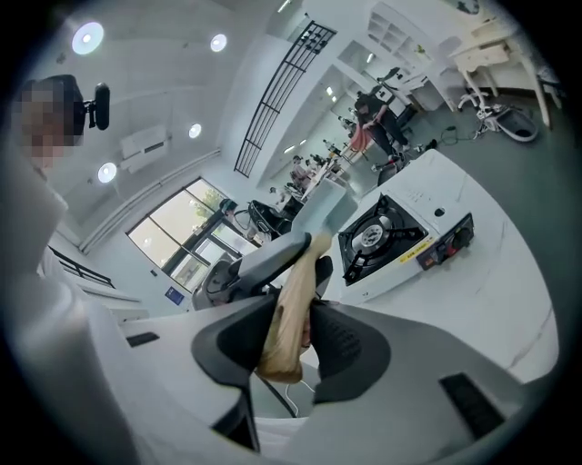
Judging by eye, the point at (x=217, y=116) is 12.0 feet from the camera.
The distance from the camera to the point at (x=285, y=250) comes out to 0.4 feet.
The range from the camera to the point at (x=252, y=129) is 13.2 feet.
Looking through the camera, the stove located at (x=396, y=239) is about 0.9 feet away.
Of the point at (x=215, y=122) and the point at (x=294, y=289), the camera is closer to the point at (x=294, y=289).
